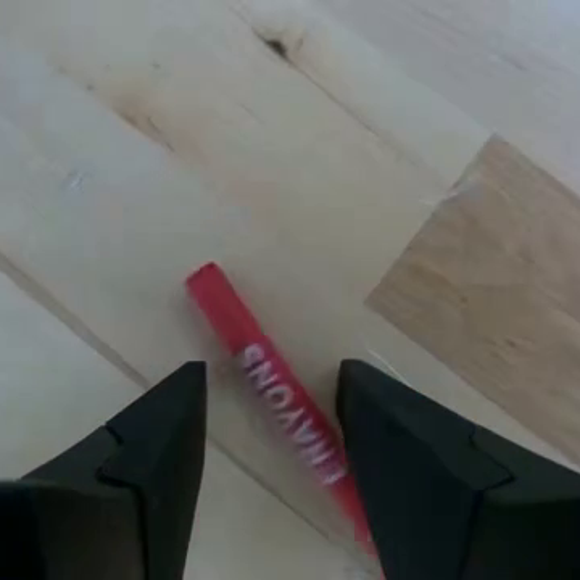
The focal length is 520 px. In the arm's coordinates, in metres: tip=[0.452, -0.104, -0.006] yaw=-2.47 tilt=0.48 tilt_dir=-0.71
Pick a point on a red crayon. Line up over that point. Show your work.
Red crayon: pixel (250, 345)
Spot straight below the gripper: (277, 386)
Error right in the picture ≈ -0.005 m
Error up in the picture ≈ 0.008 m
Picture right, in the arm's axes = (cos(yaw), sin(yaw)) = (cos(-2.47), sin(-2.47)) = (-0.783, -0.622)
Picture up, in the arm's axes = (-sin(yaw), cos(yaw)) = (0.622, -0.783)
Move = error right × picture right + error up × picture up = -0.005 × (-0.783, -0.622) + 0.008 × (0.622, -0.783) = (0.009, -0.003) m
Target = tip + move = (0.452, -0.104) + (0.009, -0.003) = (0.461, -0.107) m
Length of the move = √(0.009² + (-0.003)²) = 0.009 m
Already lined up (within 0.02 m)? 0.009 < 0.02, so yes
